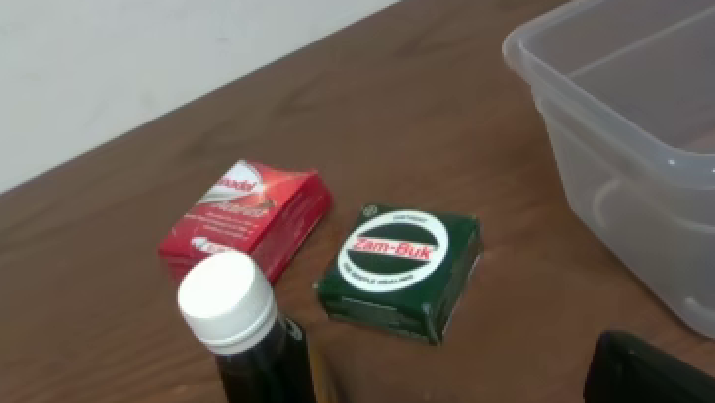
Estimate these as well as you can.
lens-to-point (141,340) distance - 379 millimeters
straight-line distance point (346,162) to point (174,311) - 153 millimeters
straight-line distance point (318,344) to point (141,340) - 117 millimeters
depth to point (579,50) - 302 millimeters
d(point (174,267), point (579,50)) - 256 millimeters
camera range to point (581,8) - 294 millimeters
